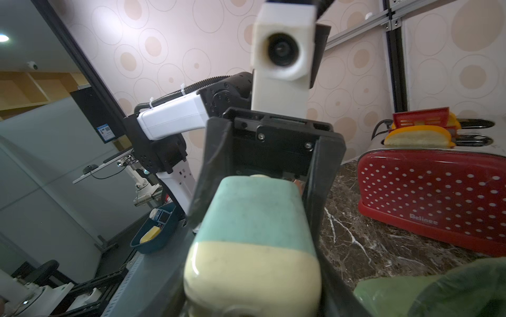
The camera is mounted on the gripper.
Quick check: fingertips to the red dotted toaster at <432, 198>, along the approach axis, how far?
21.1 cm

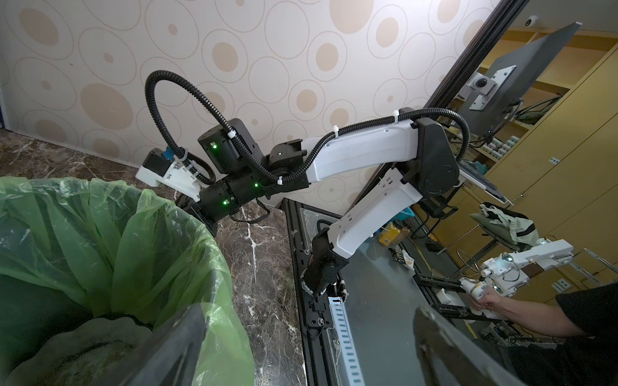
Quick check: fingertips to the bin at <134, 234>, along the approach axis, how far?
11.6 cm

